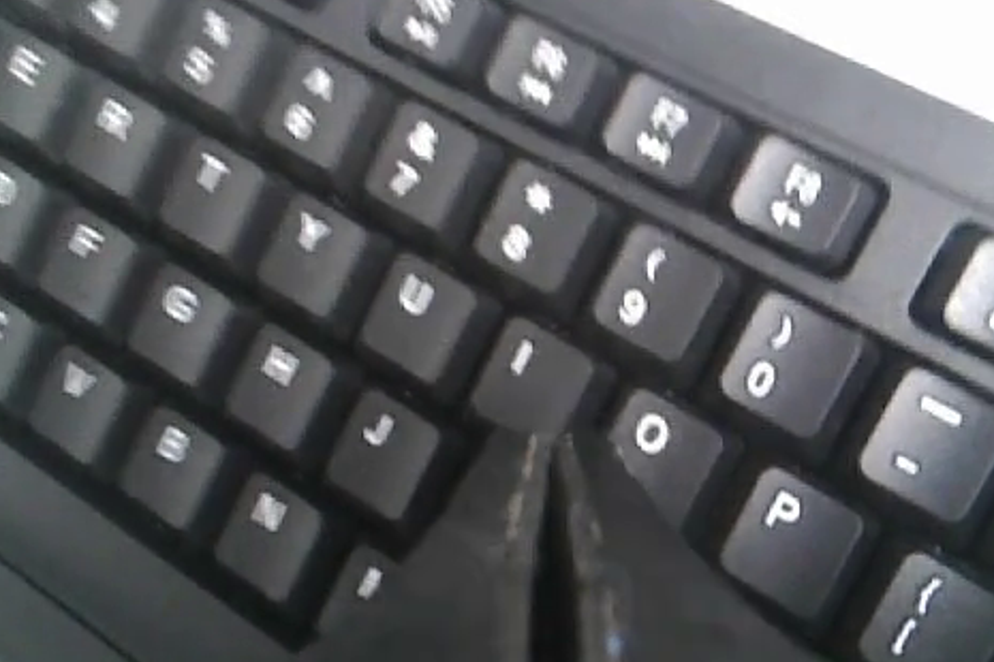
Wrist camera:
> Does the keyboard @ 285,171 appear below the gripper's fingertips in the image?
no
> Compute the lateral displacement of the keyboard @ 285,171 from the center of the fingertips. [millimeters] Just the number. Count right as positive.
-39
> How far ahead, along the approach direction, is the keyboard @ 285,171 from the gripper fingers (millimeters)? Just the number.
54
